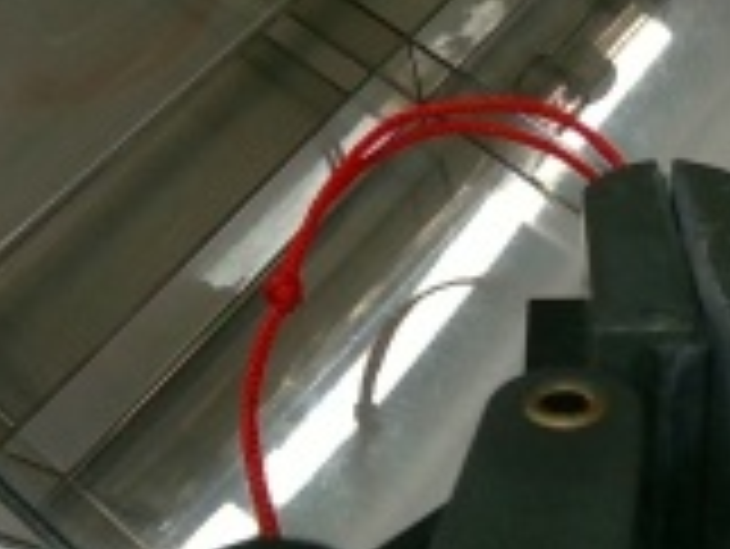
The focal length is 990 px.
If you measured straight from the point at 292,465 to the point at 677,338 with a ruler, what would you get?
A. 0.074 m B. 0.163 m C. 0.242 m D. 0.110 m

D.

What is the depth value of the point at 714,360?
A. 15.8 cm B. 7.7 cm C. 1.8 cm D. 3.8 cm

B.

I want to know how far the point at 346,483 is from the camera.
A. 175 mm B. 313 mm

A.

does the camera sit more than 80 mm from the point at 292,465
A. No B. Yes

B.

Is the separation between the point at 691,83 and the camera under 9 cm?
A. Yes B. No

B.

